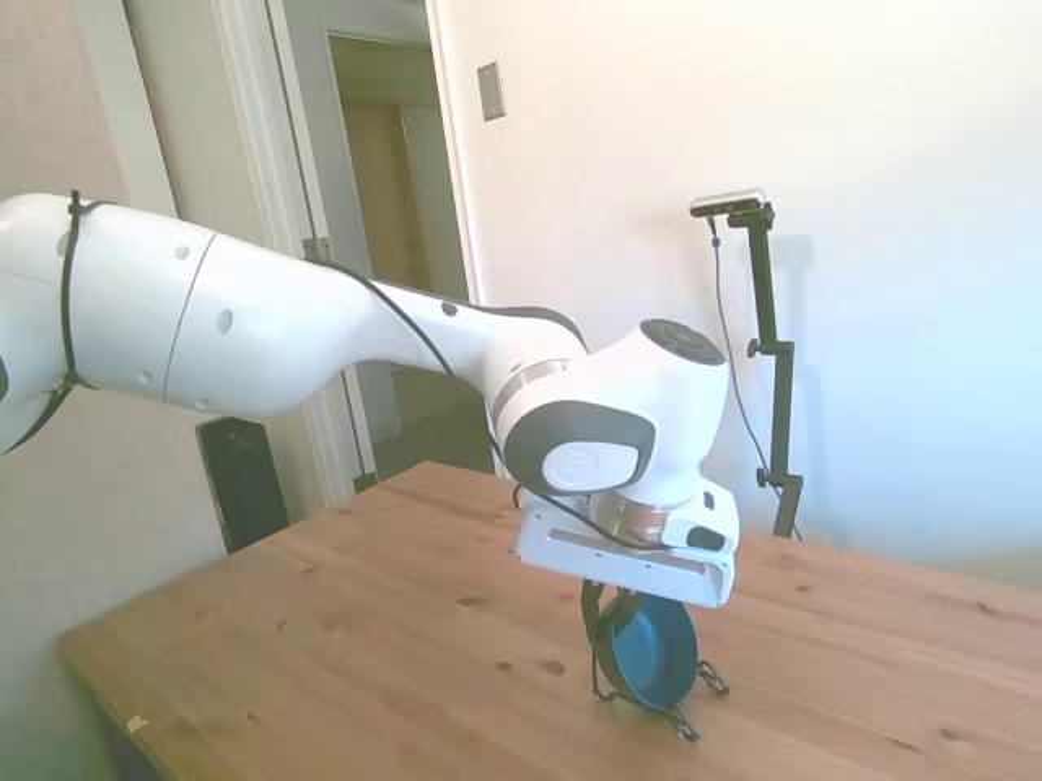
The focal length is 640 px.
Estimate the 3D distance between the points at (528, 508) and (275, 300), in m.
0.296
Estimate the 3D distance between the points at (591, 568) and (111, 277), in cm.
43.4
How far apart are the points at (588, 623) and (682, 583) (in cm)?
11.4
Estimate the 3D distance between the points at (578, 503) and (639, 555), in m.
0.071
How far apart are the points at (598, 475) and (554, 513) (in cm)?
11.7
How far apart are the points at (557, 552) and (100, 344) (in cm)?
39.3
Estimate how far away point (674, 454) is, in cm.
47.8
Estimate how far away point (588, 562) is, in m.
0.581
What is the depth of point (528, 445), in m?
0.444
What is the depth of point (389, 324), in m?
0.490
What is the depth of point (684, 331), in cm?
48.1
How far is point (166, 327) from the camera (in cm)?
34.4
